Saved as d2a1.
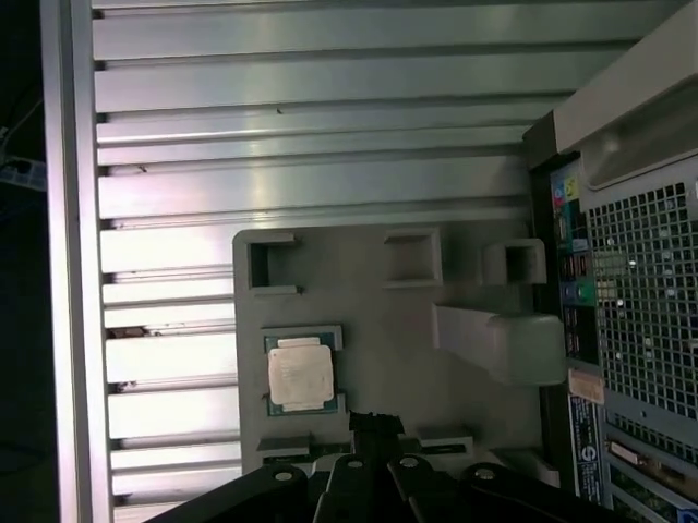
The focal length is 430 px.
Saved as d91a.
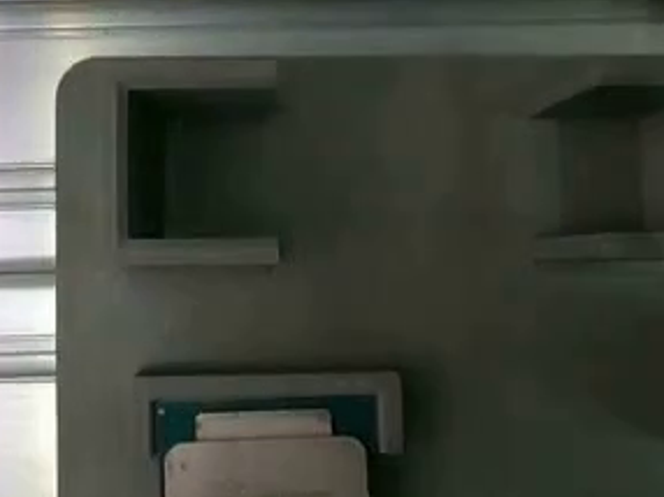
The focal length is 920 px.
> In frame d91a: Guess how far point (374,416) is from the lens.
Depth: 0.201 m.
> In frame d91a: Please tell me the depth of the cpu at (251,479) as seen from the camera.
0.194 m, roughly.
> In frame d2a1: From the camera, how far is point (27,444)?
The depth is 1.089 m.
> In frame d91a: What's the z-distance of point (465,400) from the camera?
Estimated at 0.215 m.
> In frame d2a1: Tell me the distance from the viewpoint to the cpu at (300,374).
Around 0.294 m.
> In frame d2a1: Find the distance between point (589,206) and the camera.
The camera is 0.267 m from point (589,206).
